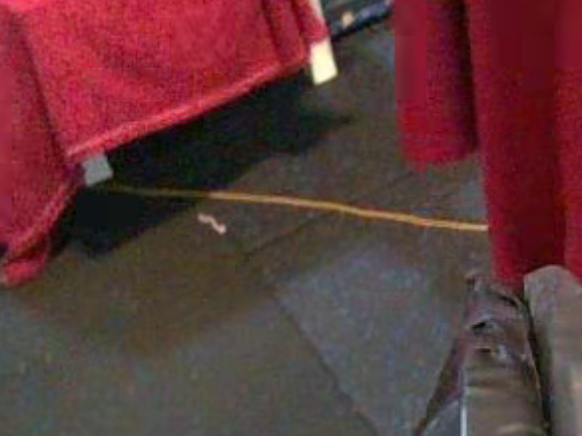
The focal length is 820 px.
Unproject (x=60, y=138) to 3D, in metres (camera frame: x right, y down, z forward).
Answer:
(-0.300, -0.105, 1.140)

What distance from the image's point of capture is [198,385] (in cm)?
108.2

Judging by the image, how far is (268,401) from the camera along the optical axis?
1041mm

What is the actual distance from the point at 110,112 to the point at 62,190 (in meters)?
0.15

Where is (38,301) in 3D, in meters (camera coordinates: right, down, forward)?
(-0.360, 0.123, 1.250)

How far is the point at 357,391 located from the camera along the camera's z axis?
1022 mm

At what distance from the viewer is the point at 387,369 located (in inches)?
40.59

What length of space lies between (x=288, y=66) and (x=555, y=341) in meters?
1.15

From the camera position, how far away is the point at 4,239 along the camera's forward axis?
1288 mm

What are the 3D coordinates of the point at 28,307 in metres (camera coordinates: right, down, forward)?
(-0.372, 0.131, 1.244)

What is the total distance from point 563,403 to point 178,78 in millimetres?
1129

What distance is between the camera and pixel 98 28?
1116 mm

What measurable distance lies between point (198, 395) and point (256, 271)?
0.21 m

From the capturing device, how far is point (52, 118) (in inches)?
44.52

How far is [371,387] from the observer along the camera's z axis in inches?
40.12

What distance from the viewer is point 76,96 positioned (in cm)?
113.3
